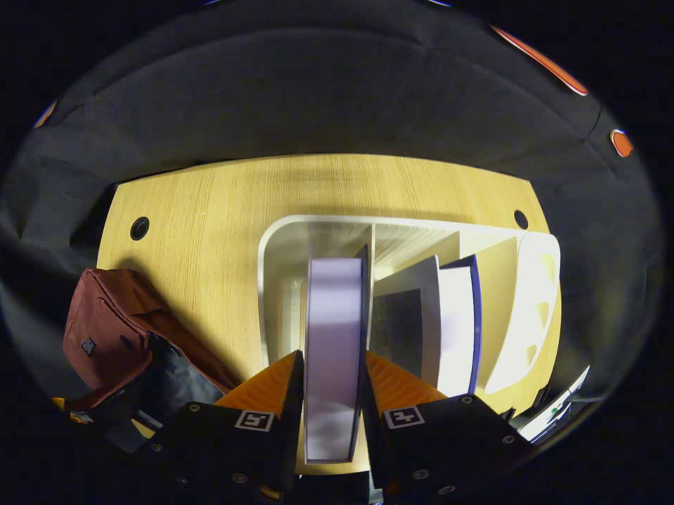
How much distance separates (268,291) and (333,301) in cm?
7.9

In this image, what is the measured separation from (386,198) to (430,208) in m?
0.090

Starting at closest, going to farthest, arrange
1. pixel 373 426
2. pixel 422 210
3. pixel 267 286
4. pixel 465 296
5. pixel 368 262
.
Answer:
pixel 373 426, pixel 465 296, pixel 368 262, pixel 267 286, pixel 422 210

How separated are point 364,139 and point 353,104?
108mm

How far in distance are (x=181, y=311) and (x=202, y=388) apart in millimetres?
151

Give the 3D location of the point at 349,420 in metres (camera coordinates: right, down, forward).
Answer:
(0.010, 0.116, 0.101)

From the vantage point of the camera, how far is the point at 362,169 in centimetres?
40.0

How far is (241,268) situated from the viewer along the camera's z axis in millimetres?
331

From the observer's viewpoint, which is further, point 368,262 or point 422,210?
point 422,210

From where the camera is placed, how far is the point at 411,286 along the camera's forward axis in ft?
0.473

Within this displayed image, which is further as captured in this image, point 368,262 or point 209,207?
point 209,207

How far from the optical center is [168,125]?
183 millimetres

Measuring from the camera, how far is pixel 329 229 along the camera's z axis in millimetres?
179

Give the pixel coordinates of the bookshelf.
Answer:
(278, 281)

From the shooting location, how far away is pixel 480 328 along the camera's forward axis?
0.346 ft

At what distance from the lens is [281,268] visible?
242mm

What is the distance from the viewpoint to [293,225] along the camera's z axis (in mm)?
168

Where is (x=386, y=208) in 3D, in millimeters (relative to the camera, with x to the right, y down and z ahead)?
(87, -87, 383)

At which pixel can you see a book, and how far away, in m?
(331, 337), 0.123 m
